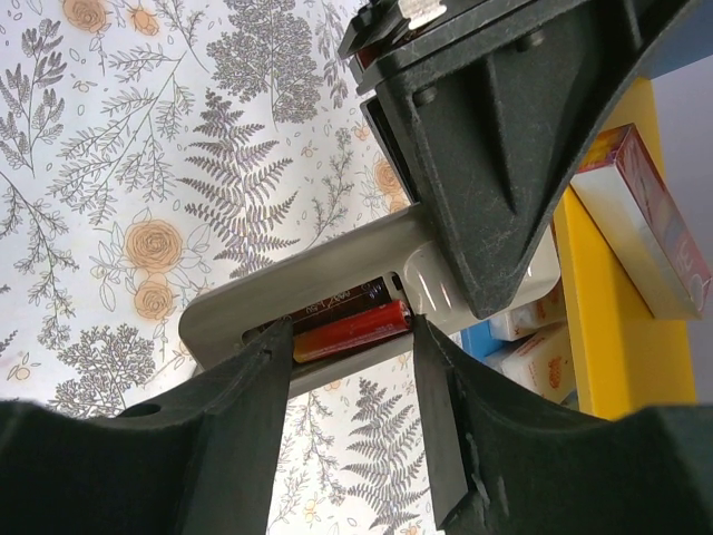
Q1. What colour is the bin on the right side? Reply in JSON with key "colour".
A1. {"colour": "yellow"}

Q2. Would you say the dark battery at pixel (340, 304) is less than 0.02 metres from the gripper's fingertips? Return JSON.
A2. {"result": true}

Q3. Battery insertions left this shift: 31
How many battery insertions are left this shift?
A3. There are 31 battery insertions left this shift.

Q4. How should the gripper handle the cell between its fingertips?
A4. Grip lightly, don't crush or drop it.

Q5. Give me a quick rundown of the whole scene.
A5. Two black gripper fingers are at a red battery in a pale grey holder, with a darker battery beside it. Another black jaw-like tool holds the holder from the upper right. Behind is a white surface printed with ferns and orange flowers, plus a yellow bin and some small boxes on the right.

